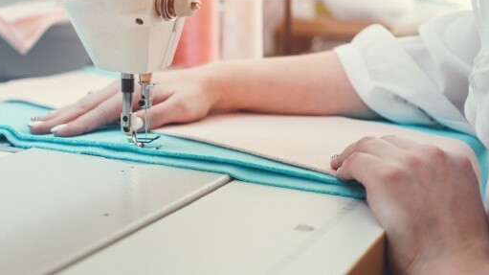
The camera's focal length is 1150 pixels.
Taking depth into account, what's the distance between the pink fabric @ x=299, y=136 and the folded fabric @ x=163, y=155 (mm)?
147 millimetres
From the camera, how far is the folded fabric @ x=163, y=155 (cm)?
101.6 centimetres
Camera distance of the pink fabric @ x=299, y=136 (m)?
1.085 metres
